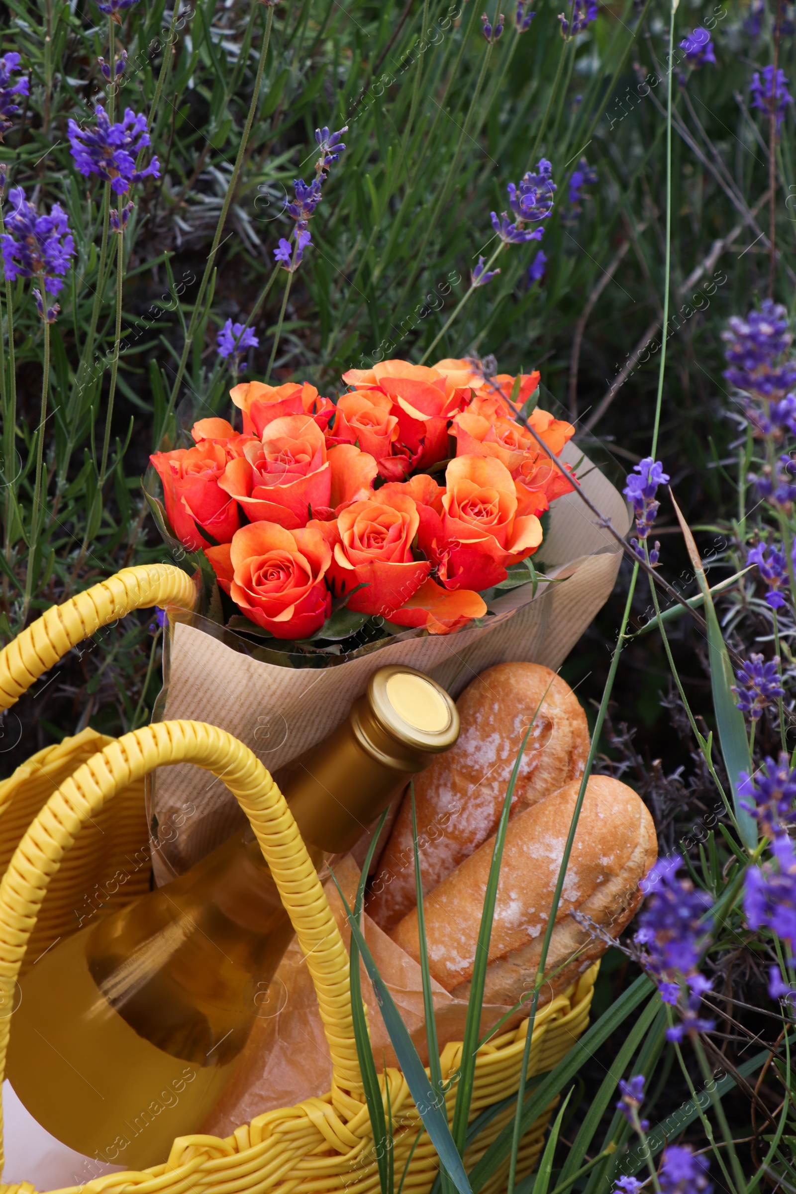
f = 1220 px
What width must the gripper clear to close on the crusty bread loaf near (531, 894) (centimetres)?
6.1 cm
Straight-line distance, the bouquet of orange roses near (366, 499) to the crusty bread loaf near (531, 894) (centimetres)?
16.2 cm
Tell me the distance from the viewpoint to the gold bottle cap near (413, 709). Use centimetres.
43.4 cm
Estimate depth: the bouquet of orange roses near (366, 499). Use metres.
0.454 m
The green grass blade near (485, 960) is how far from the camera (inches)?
16.1 in
